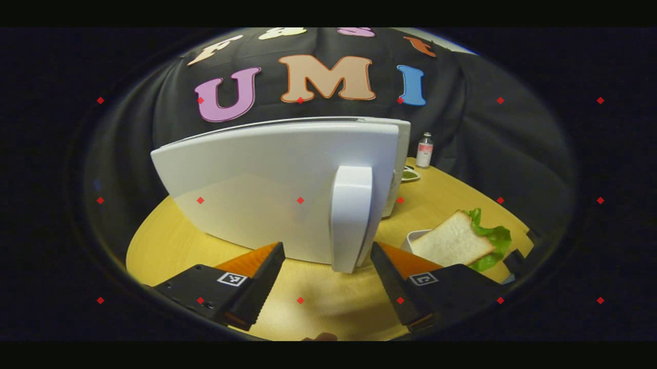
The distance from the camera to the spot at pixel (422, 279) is 7 cm.
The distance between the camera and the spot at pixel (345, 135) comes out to 10 cm.
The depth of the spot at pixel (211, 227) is 24 cm.
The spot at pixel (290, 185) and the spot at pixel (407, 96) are 68 cm apart.
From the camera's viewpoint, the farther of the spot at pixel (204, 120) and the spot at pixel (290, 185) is the spot at pixel (204, 120).
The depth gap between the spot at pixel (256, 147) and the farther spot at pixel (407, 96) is 40 cm.
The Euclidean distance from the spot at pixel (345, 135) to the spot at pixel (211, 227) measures 29 cm.
